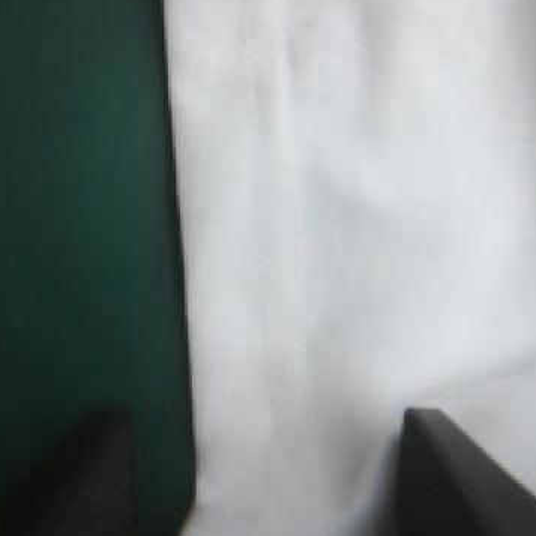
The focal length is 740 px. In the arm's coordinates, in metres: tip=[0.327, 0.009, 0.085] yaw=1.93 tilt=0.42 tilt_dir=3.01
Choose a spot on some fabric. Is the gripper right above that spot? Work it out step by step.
Fabric: pixel (466, 159)
Going straight down, the gripper lands at: (272, 459)
Offset right in the picture ≈ 0.038 m
Offset up in the picture ≈ 0.050 m
Picture right, in the arm's axes = (cos(yaw), sin(yaw)) = (cos(1.93), sin(1.93)) = (-0.352, 0.936)
Picture up, in the arm's axes = (-sin(yaw), cos(yaw)) = (-0.936, -0.352)
Move = offset right · picture right + offset up · picture up = 0.038 · (-0.352, 0.936) + 0.050 · (-0.936, -0.352) = (-0.060, 0.018) m
Goal = tip + move = (0.327, 0.009) + (-0.060, 0.018) = (0.267, 0.027) m
Length of the move = √((-0.060)² + 0.018²) = 0.063 m
Lined up (within 0.02 m)? 0.063 ≥ 0.02, so no
